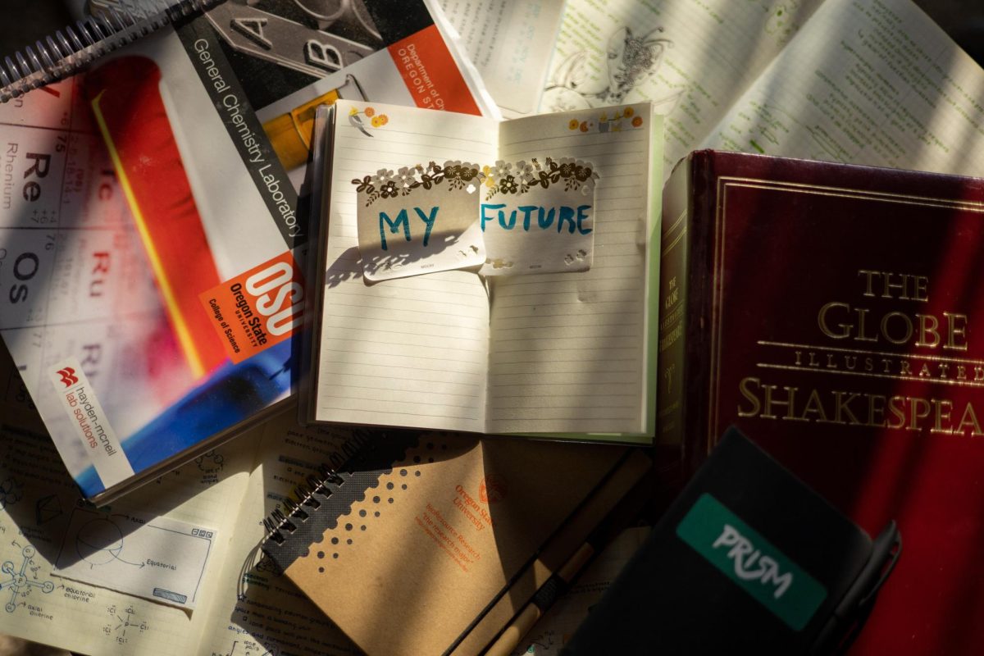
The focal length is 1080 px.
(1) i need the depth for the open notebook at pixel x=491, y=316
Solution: 71.6 cm
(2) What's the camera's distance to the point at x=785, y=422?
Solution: 65.2 cm
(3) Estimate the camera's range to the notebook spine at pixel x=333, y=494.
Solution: 71.3 cm
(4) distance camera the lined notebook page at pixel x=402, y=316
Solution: 70.2 cm
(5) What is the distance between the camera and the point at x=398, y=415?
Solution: 69.6 cm
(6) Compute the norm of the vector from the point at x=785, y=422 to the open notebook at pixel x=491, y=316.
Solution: 19.9 cm
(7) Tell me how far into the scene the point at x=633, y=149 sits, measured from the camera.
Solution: 69.9 cm
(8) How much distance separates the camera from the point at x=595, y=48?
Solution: 79.6 cm
